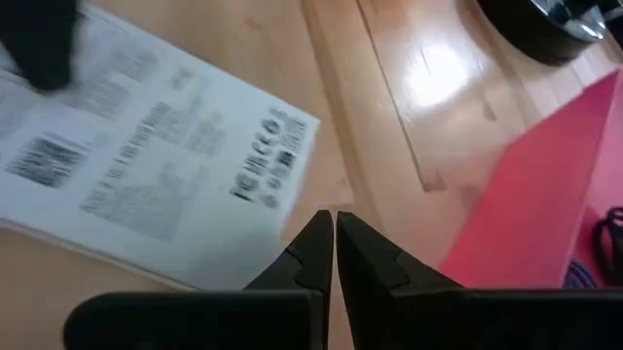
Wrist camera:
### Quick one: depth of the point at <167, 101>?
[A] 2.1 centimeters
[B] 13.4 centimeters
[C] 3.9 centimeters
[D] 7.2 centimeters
[B]

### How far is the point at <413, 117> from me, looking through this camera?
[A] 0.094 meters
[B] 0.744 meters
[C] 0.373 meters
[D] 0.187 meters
[D]

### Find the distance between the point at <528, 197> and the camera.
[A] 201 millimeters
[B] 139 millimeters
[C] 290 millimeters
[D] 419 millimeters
[B]

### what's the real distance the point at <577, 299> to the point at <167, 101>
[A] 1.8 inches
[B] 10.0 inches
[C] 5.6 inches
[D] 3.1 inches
[C]

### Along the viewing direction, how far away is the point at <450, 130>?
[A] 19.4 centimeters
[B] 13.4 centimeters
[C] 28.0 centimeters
[A]

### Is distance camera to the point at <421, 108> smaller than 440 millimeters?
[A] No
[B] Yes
[B]

